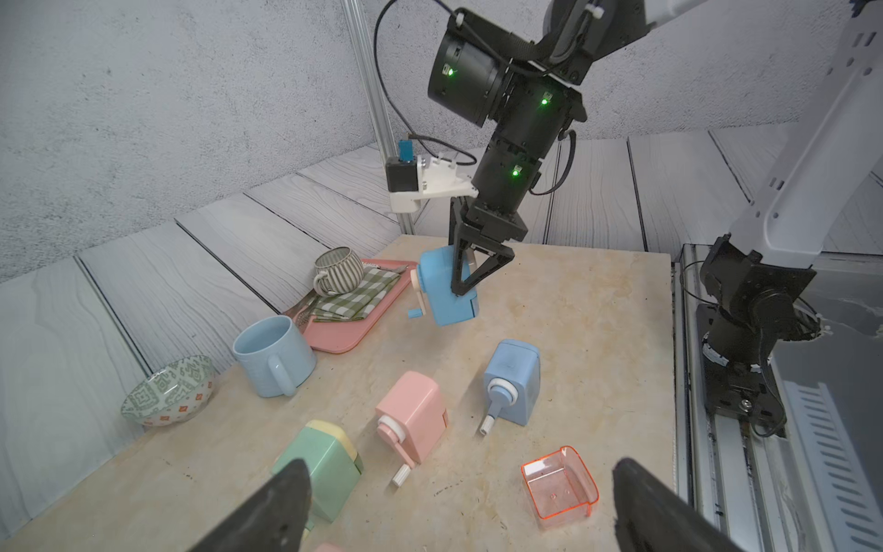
The gripper is lined up with the tray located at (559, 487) once it moves 11 cm right and 22 cm down.
The straight-line distance between the gripper tips and the bright blue pencil sharpener is 27 cm.
The forward distance from the fingertips along the gripper's axis to the tray is 14 cm.
